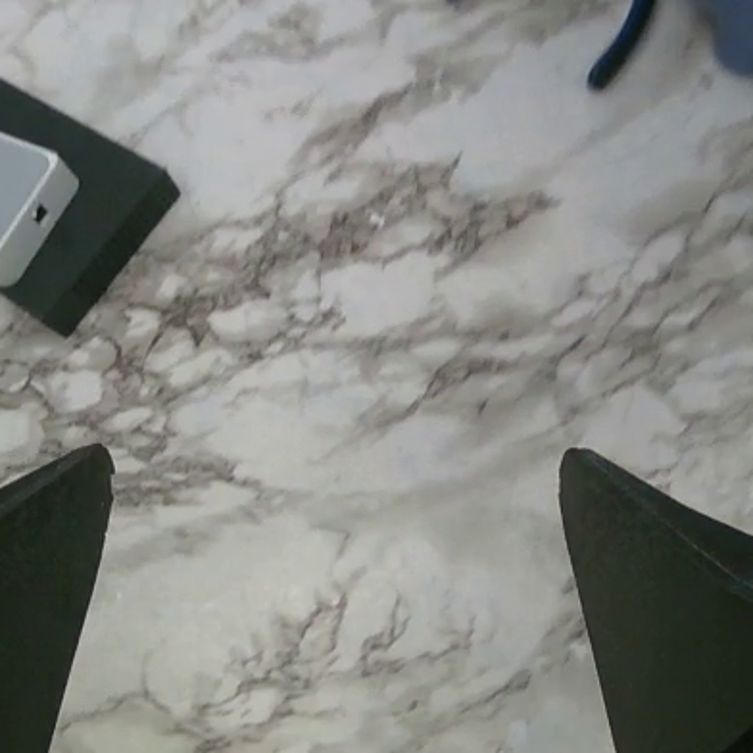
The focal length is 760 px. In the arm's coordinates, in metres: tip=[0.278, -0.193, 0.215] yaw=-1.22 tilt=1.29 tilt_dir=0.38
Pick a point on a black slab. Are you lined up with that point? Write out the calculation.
Black slab: at (121, 198)
Where the gripper would land, going straight down: (398, 595)
Error right in the image ≈ -0.136 m
Error up in the image ≈ 0.191 m
Image right, in the arm's axes = (cos(yaw), sin(yaw)) = (cos(-1.22), sin(-1.22)) = (0.344, -0.939)
Image up, in the arm's axes = (-sin(yaw), cos(yaw)) = (0.939, 0.344)
Move = error right × image right + error up × image up = -0.136 × (0.344, -0.939) + 0.191 × (0.939, 0.344) = (0.133, 0.193) m
Target = tip + move = (0.278, -0.193) + (0.133, 0.193) = (0.411, 0.000) m
Length of the move = √(0.133² + 0.193²) = 0.234 m
Lined up (within 0.02 m)? 0.234 ≥ 0.02, so no
